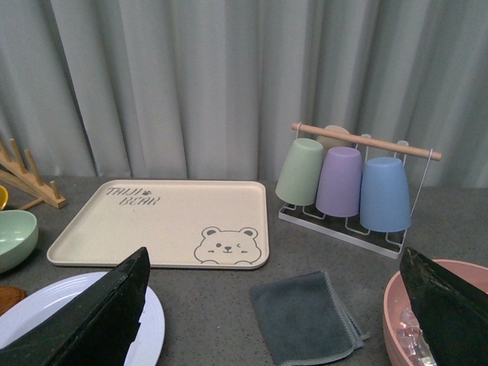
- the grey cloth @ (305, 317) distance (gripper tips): 35 cm
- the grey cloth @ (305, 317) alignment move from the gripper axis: right: 7 cm, down: 29 cm
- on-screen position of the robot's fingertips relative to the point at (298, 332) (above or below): above
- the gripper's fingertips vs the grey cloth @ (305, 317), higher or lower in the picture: higher
